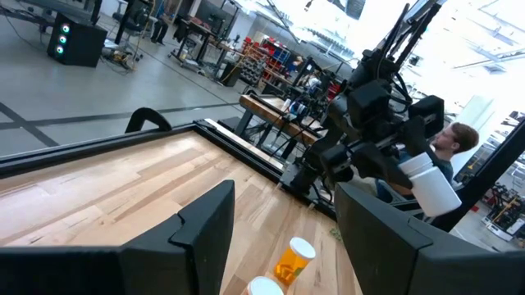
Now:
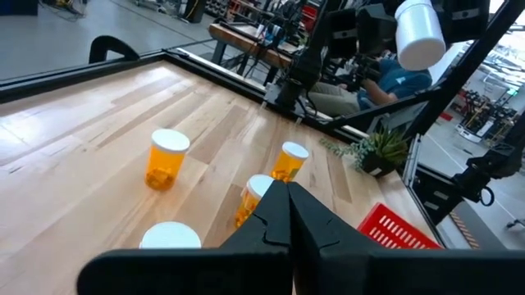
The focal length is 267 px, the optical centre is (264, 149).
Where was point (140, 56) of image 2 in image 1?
[172, 128]
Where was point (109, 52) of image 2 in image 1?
[146, 121]
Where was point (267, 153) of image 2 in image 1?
[275, 241]
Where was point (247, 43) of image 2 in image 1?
[273, 116]
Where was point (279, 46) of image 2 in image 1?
[302, 121]
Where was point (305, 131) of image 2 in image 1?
[317, 218]
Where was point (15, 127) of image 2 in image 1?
[48, 193]
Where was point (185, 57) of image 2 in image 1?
[213, 130]
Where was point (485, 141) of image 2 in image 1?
[517, 240]
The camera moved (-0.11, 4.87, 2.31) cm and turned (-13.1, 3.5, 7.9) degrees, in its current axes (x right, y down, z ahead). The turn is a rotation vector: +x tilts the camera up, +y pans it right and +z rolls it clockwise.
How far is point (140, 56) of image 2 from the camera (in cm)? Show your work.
Same point in image 1: (172, 128)
Lens distortion: small
With the camera's turn undone = (172, 128) rotated by (13.1, -3.5, -7.9) degrees = (143, 78)
Parallax in y = 78 − 56 = 22 px
Pixels from centre = 78 − 149 = -71 px
Depth = (focal length × move down − pixels from centre × move ahead) ÷ parallax = (267 × 4.87 − (-71) × 2.31) ÷ 22 = (1300.29 − (-164.01)) ÷ 22 = 1464.3 ÷ 22 = 66.6 cm
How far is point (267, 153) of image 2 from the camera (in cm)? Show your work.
Same point in image 1: (275, 241)
Lens distortion: small
With the camera's turn undone = (275, 241) rotated by (13.1, -3.5, -7.9) degrees = (266, 176)
Parallax in y = 176 − 153 = 23 px
Pixels from centre = 176 − 149 = 27 px
Depth = (focal length × move down − pixels from centre × move ahead) ÷ parallax = (267 × 4.87 − 27 × 2.31) ÷ 23 = (1300.29 − 62.37) ÷ 23 = 1237.92 ÷ 23 = 53.8 cm
